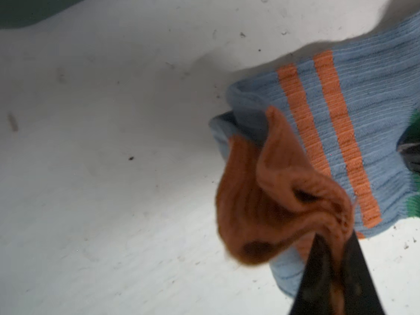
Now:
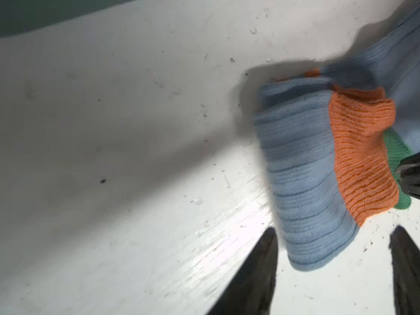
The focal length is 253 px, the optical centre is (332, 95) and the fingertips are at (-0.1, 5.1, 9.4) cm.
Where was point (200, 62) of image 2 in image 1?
[209, 39]
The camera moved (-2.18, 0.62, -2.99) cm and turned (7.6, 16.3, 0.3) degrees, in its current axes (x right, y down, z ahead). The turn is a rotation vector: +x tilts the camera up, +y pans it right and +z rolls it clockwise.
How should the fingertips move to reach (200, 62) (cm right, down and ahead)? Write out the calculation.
In image 1: (209, 39)
Lens distortion: small
Without the rotation = (209, 39) rotated by (-7.6, -16.3, -0.3) degrees = (107, 67)
Parallax in x = 107 - 200 = -93 px
Pixels from centre = 107 - 332 = -225 px
Depth = (focal length * move right - pixels from centre * move ahead) / parallax = (253 * (-2.18) - (-225) * (-2.99)) / (-93) = (-551.54 - 672.75) / (-93) = -1224.29 / (-93) = 13.2 cm
Right of the camera = (x - centre x) * depth / focal length = (200 - 332) * 13.2 / 253 = -6.9 cm
Down from the camera = (y - centre y) * depth / focal length = (62 - 95) * 13.2 / 253 = -1.7 cm
Offset = (right, down, depth) - fingertips = (-6.9, -1.7, 13.2) - (-0.1, 5.1, 9.4) = (-6.8, -6.8, 3.8) cm
Is that point where the fingertips would close? no
